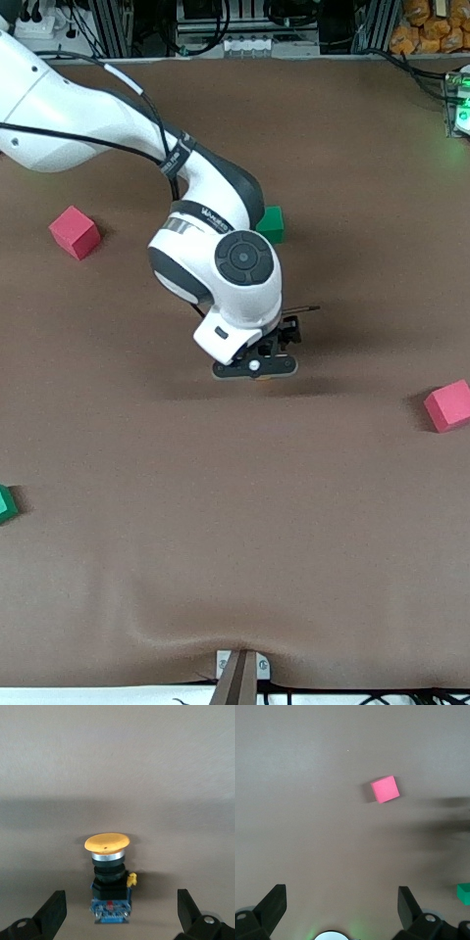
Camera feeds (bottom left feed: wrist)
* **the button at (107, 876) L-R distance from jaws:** left: 1.2 centimetres
